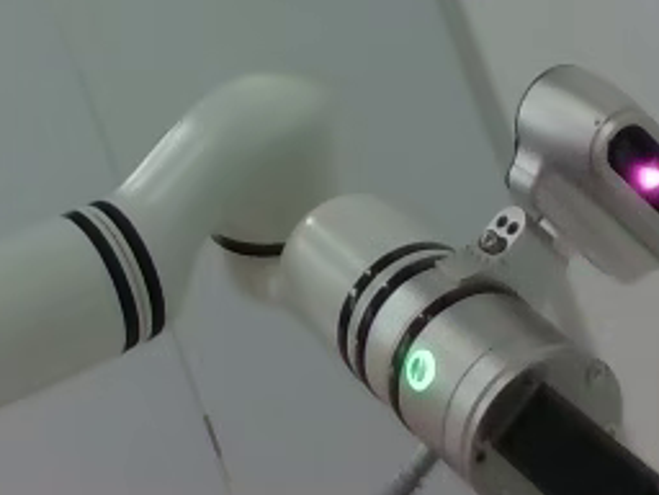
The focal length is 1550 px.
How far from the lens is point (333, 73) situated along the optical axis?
4.922 ft

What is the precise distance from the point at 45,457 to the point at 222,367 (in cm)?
19.7

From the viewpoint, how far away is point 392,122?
150.4 cm

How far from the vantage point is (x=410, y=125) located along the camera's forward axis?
150.4cm

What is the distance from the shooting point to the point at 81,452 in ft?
5.091

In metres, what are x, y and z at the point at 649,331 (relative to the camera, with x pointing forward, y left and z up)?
(1.286, -0.256, -0.066)

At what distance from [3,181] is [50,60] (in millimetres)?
126

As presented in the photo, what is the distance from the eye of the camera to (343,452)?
1.561 meters

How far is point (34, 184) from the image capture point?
4.905ft

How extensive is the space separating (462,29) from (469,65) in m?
0.040

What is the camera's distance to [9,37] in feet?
4.879

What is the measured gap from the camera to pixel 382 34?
149.9 cm

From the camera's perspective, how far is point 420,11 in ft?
4.919

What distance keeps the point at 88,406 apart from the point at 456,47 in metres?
0.505

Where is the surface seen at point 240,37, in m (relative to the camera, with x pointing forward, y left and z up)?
(1.497, 0.085, 0.203)

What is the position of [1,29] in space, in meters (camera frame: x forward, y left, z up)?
(1.487, 0.319, 0.211)
